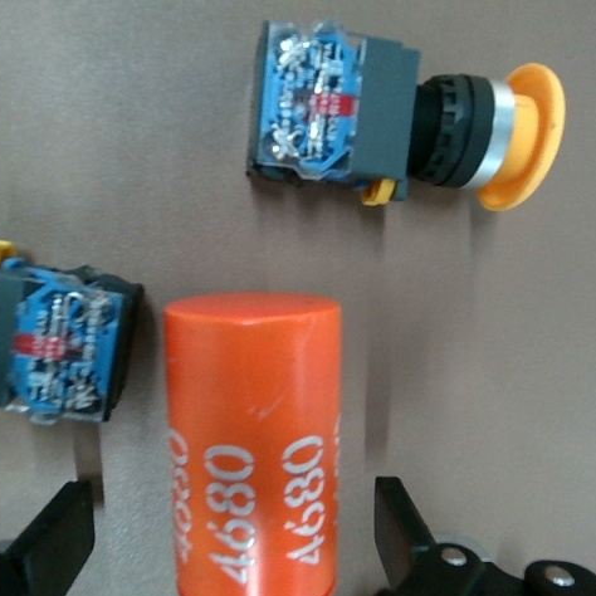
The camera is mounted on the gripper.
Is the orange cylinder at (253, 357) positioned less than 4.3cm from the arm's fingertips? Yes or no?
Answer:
No.
